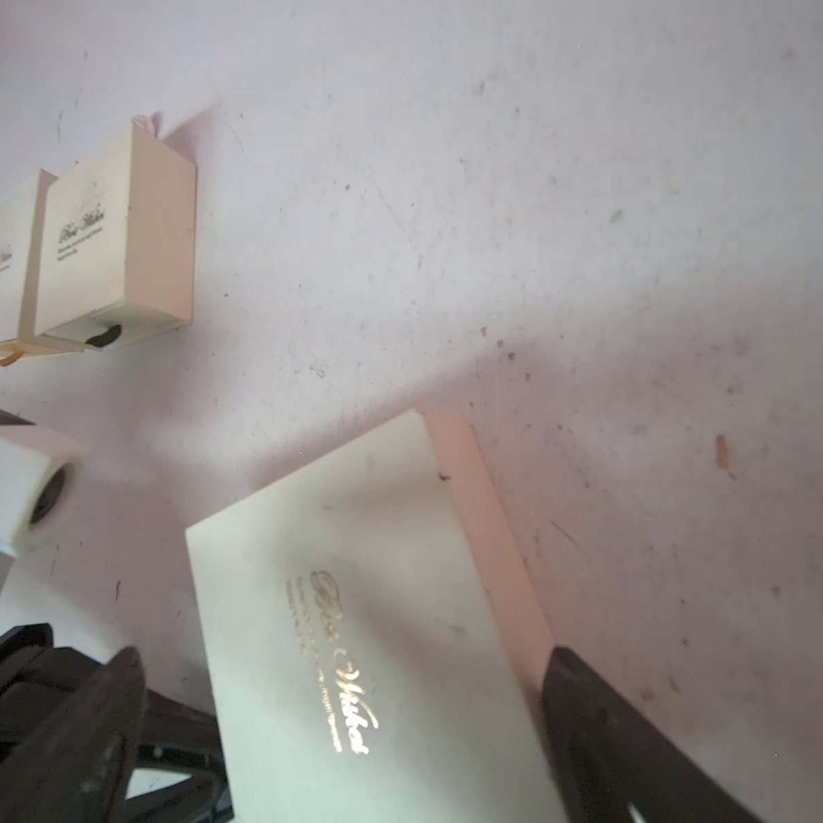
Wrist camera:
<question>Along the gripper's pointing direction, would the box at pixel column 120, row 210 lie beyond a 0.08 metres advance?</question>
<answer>Yes.</answer>
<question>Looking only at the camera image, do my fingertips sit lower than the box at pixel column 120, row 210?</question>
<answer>Yes.</answer>
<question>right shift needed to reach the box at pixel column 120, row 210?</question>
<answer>No.</answer>
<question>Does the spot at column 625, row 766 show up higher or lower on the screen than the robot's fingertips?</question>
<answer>Lower.</answer>
